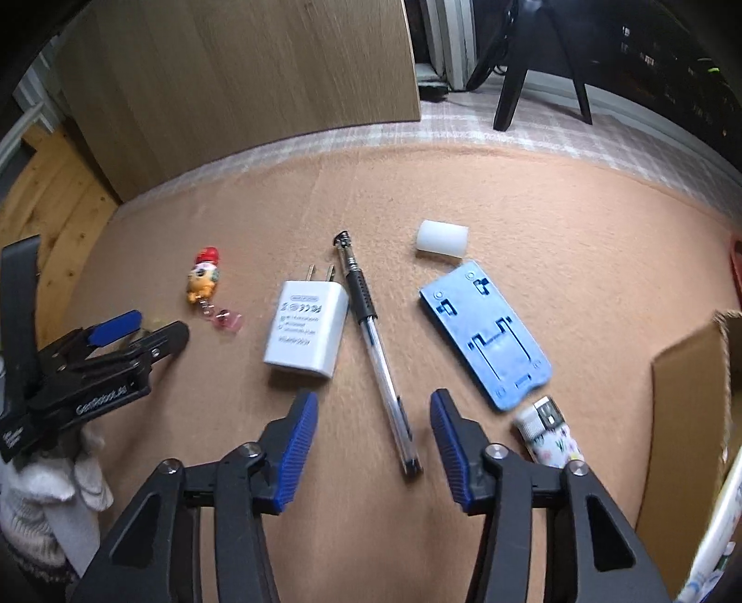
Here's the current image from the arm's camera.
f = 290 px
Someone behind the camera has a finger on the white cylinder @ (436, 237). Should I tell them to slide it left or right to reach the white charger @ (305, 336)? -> left
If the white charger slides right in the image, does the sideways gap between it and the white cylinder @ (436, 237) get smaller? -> yes
